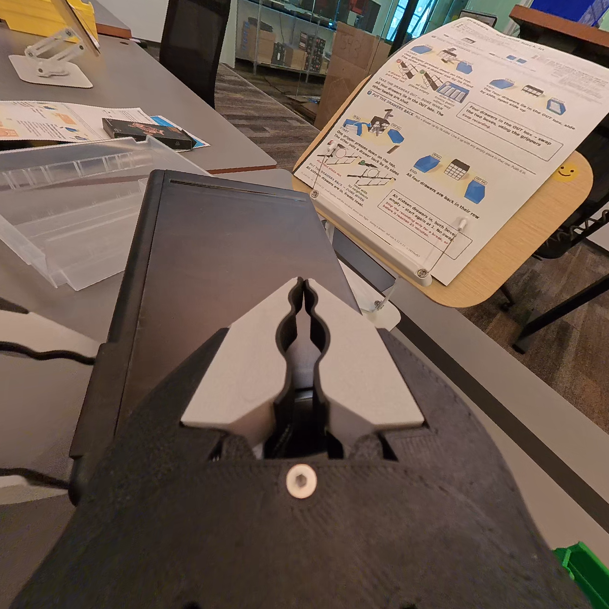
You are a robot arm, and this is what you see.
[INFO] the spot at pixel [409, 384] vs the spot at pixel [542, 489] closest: The spot at pixel [409, 384].
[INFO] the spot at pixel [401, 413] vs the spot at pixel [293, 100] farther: The spot at pixel [293, 100].
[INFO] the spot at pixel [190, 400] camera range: 6.9 cm.
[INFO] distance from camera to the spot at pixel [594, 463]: 41.8 cm.
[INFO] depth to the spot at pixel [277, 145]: 265.1 cm.
